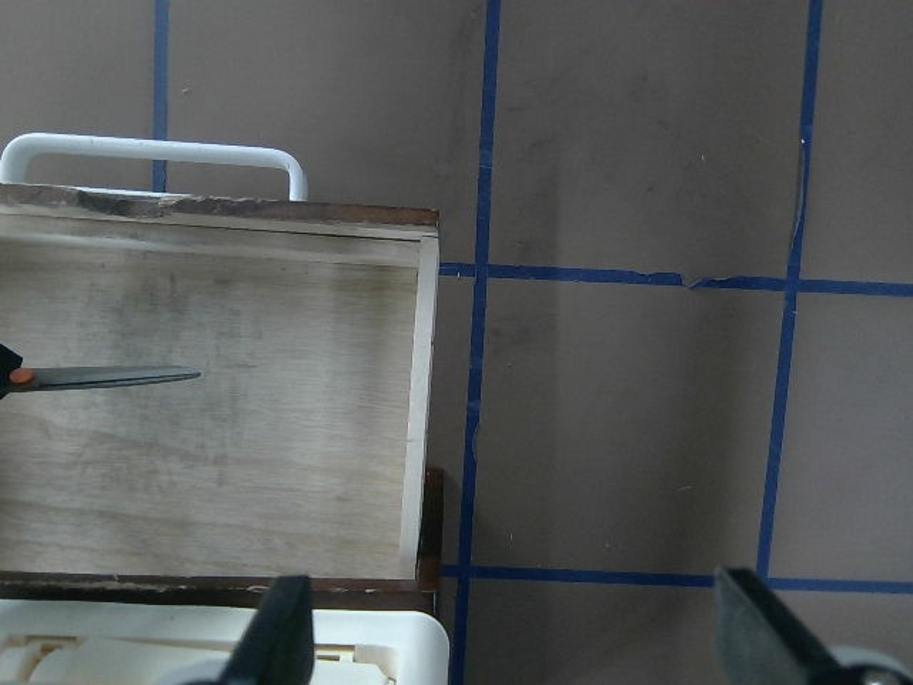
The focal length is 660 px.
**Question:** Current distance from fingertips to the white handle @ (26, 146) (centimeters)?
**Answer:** 35.5 centimeters

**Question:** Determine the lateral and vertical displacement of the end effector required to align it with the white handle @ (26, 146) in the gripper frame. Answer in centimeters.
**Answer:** left: 24.8 centimeters / up: 14.4 centimeters

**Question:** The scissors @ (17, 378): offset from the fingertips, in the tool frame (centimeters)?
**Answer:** left: 22.5 centimeters / up: 2.5 centimeters / forward: 15.7 centimeters

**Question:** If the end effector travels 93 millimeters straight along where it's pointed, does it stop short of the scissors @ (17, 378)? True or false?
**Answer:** true

